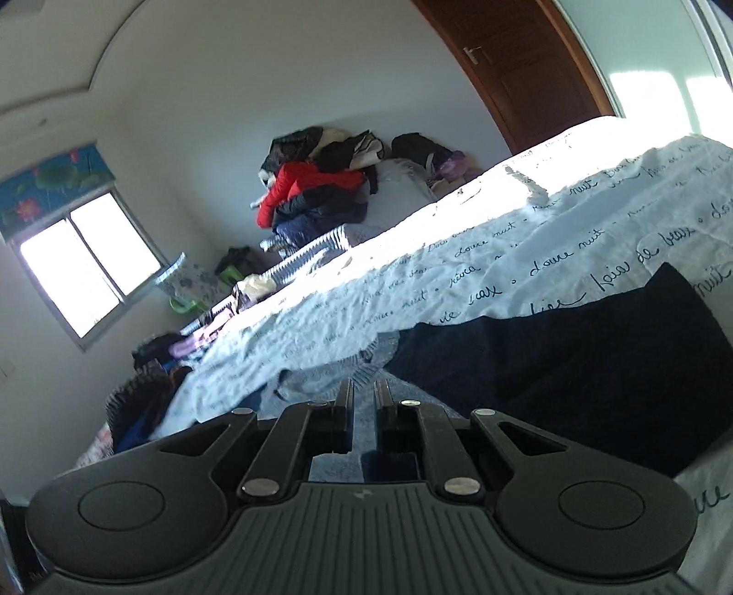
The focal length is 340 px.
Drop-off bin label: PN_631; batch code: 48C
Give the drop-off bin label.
PN_631
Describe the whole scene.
A tilted view shows a room with a grey and dark garment lying on a white sheet printed with cursive writing. Clothes are heaped behind it, with a bright window on the left and a brown door at the upper right. A black gripper fills the bottom of the view.
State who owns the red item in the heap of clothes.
Can't tell from the photo.
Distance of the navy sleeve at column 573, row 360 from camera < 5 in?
no
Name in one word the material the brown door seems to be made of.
Wood
